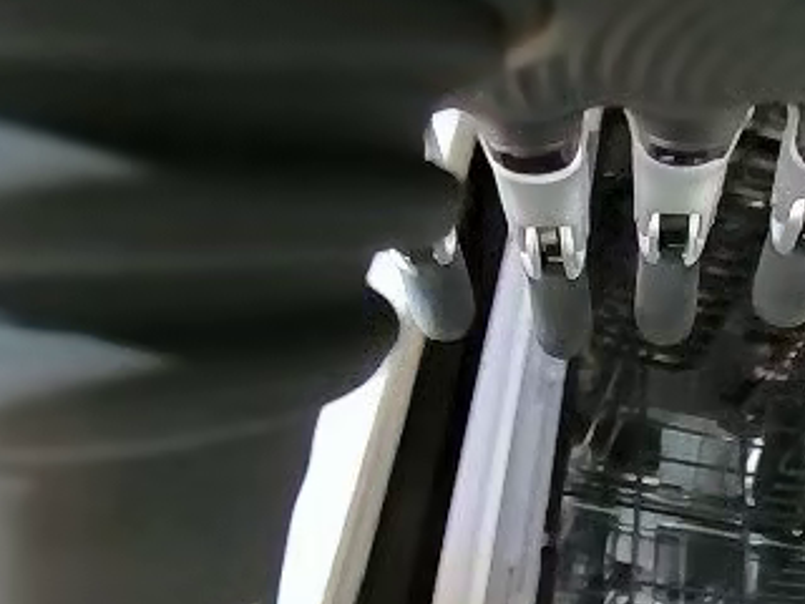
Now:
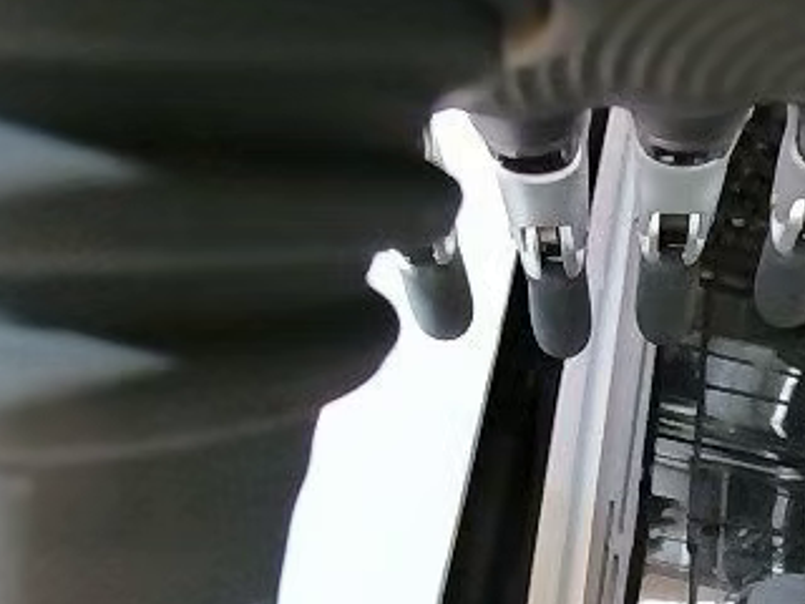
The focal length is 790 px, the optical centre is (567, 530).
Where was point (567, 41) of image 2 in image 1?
on the gripper
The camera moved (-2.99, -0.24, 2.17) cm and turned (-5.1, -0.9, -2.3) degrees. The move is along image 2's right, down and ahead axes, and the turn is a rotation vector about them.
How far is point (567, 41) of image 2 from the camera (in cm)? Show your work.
Match in image 1: it moves with the camera, so can't triangulate
Estimated depth: about 6.2 cm
